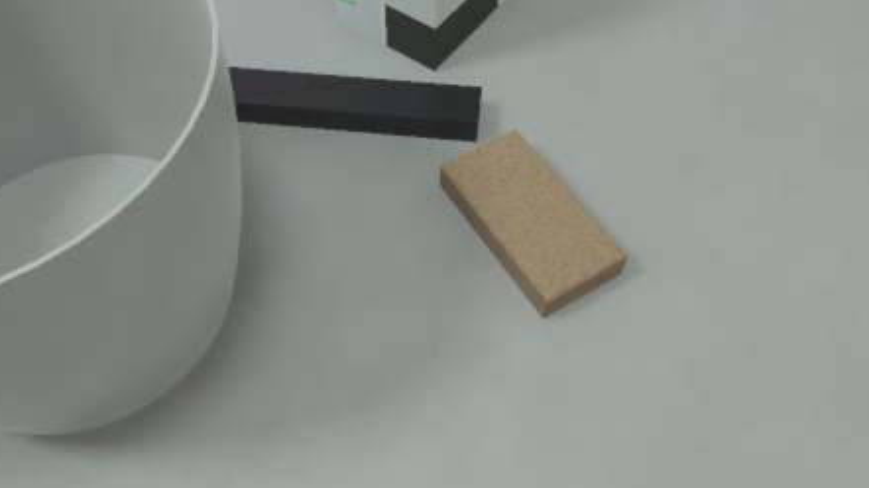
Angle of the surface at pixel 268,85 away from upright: 90 degrees
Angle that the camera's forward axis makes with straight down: 32 degrees
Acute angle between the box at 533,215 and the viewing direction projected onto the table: 33 degrees
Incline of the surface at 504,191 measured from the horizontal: 0 degrees
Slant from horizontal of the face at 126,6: 85 degrees
